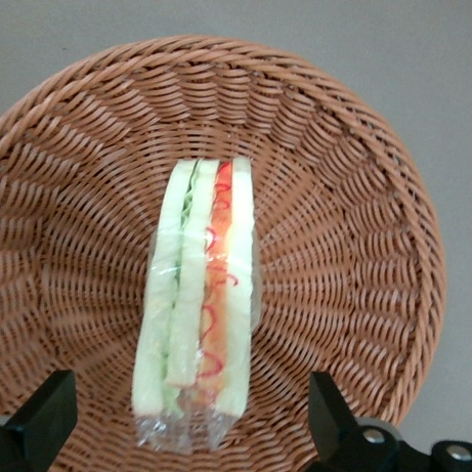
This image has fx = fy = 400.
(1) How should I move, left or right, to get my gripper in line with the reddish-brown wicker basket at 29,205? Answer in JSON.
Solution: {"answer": "left"}
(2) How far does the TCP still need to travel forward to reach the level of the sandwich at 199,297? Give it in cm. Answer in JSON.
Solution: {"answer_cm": 2.4}
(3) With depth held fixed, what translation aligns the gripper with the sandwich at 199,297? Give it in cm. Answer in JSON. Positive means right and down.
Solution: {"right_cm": 0.0, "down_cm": -2.7}
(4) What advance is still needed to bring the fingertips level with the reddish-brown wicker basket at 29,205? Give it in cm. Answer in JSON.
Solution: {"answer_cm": 9.7}
